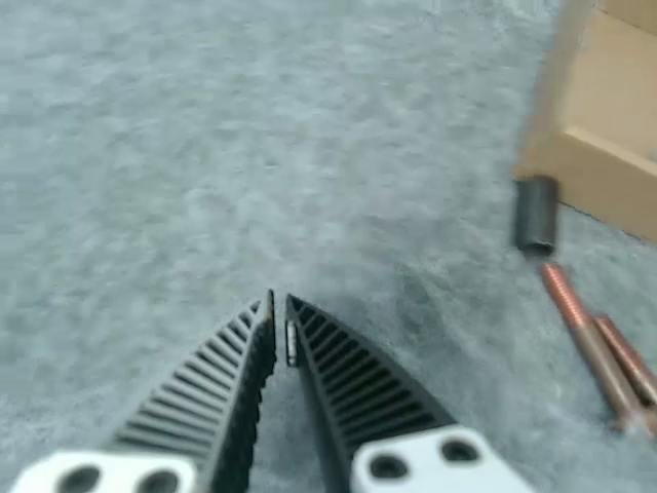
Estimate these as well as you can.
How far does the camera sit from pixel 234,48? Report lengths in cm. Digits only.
22.7
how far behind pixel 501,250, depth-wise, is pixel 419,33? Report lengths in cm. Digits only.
4.8
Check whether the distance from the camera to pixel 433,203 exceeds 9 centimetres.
Yes
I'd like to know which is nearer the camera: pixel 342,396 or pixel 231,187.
pixel 342,396
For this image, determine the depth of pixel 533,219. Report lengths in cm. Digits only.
19.8
